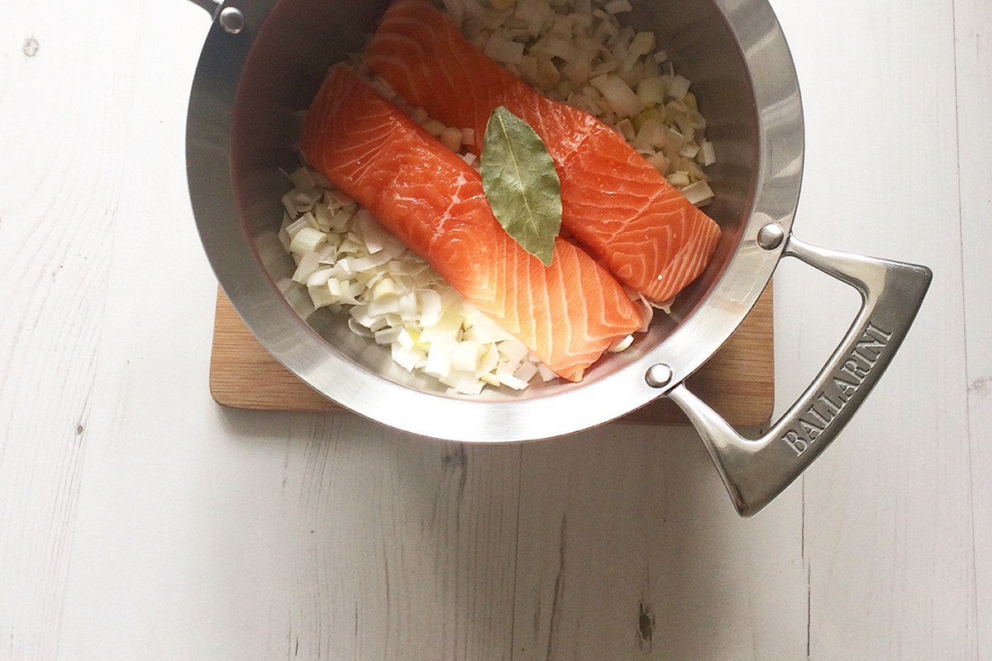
The green bay leaf at <522, 183> width? -> 2.8 centimetres
In person, which is bigger, the green bay leaf at <522, 183> or the salmon fillet at <463, 229>? -> the salmon fillet
Estimate depth: the pot handle at <828, 387>. -> 37.0 centimetres
how long the pot handle at <828, 387> in real life -> 9.7 centimetres
